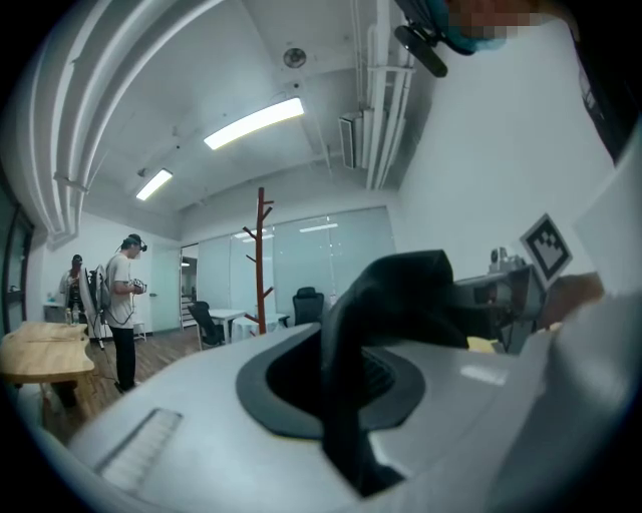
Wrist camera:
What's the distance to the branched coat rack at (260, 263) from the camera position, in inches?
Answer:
Roughly 28.1 in from the viewpoint.
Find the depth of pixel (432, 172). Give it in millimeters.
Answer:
I'd say 1470 mm.
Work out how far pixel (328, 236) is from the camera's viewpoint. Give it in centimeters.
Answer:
The depth is 274.8 cm.
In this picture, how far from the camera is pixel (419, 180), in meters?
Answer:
Estimated at 1.825 m.
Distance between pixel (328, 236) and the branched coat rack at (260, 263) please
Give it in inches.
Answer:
My estimate is 82.9 in.
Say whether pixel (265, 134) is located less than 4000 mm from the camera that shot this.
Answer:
Yes.
